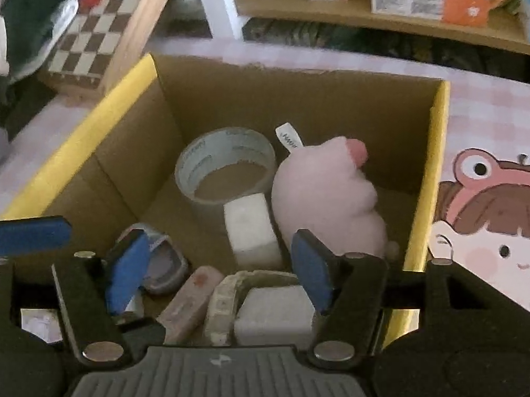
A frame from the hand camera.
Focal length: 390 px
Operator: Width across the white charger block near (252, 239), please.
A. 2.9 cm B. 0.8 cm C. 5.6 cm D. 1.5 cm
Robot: A.
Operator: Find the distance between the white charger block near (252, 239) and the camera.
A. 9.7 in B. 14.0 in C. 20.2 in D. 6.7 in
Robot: A.
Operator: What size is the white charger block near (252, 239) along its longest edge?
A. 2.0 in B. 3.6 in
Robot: A.
